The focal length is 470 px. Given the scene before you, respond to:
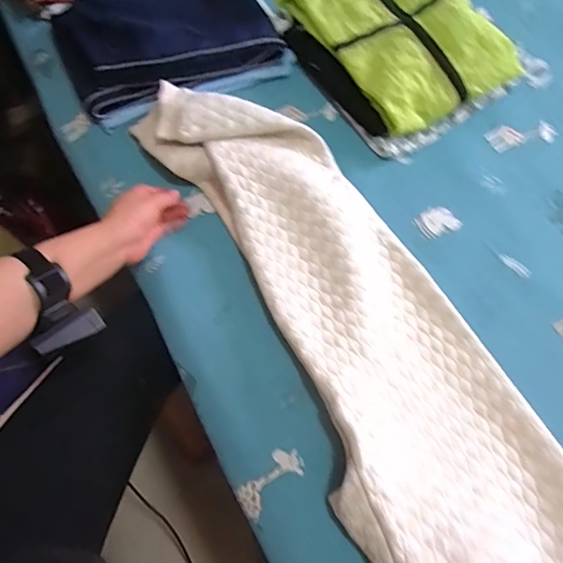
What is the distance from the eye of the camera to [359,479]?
17.58 inches

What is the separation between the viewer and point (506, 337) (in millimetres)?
563

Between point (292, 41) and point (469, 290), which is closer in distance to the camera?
point (469, 290)

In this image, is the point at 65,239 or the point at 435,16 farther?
the point at 435,16

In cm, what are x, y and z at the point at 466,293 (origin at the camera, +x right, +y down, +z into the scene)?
(22.7, 1.4, 58.6)

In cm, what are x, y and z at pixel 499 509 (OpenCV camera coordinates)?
(20.5, 21.6, 45.8)

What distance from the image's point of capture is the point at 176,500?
0.997 m

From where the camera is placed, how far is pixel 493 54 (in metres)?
0.636

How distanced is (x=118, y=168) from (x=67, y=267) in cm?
22.5

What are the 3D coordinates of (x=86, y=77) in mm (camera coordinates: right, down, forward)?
(-269, -282, 624)

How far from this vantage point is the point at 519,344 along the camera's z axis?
21.97 inches

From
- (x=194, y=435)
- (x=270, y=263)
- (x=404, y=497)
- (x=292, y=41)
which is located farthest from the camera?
(x=194, y=435)

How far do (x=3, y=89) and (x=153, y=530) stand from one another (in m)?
0.869

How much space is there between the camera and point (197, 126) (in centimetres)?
59.0

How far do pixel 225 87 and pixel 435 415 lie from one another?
20.31 inches

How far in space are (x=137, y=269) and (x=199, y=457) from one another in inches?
23.25

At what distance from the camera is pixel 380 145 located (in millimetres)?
645

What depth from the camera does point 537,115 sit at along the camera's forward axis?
2.244 feet

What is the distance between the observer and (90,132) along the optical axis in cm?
65.3

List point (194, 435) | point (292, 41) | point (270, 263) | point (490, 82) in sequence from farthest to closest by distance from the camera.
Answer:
point (194, 435) > point (292, 41) > point (490, 82) > point (270, 263)

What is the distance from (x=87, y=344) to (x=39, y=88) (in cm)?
41.1

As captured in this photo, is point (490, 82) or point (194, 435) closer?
point (490, 82)

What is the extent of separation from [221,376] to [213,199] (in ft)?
0.756
